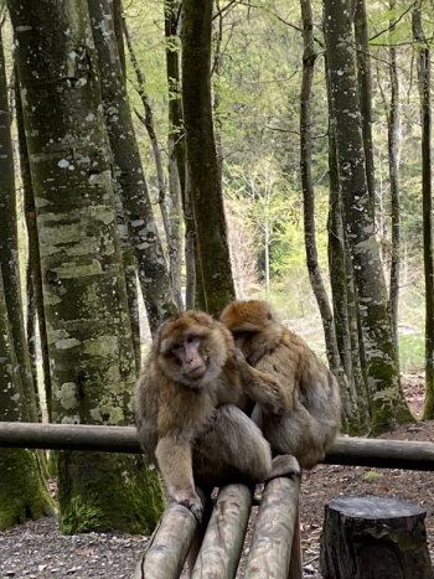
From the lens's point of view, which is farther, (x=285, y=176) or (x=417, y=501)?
(x=285, y=176)

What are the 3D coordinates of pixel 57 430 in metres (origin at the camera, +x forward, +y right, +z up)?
(5.28, -1.05, -0.93)

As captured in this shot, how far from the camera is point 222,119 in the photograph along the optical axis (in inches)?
576

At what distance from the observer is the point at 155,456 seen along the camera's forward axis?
13.3ft

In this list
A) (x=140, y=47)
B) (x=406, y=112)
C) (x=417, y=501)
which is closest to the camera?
(x=417, y=501)

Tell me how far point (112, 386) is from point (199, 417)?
200cm

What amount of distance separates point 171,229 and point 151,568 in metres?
12.7

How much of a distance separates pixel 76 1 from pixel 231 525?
3.74 m

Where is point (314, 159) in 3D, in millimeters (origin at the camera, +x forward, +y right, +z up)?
(28822, 3499, 4680)

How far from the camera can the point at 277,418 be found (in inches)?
165

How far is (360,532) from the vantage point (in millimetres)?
4606

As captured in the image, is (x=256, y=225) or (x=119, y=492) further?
(x=256, y=225)

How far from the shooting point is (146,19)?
16177 millimetres

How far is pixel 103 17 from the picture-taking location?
7398 mm

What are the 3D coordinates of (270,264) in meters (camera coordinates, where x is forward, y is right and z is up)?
(32.03, 2.16, 0.99)

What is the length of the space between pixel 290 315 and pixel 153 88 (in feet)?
61.3

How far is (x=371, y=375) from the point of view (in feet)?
32.4

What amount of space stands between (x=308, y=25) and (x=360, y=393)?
16.6 feet

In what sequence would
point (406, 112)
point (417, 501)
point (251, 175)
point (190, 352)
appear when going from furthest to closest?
point (251, 175) > point (406, 112) > point (417, 501) > point (190, 352)

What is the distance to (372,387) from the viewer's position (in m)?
9.98

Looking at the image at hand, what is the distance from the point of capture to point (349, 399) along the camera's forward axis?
34.5ft

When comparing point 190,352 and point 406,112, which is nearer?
point 190,352

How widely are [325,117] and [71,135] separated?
23.9 m
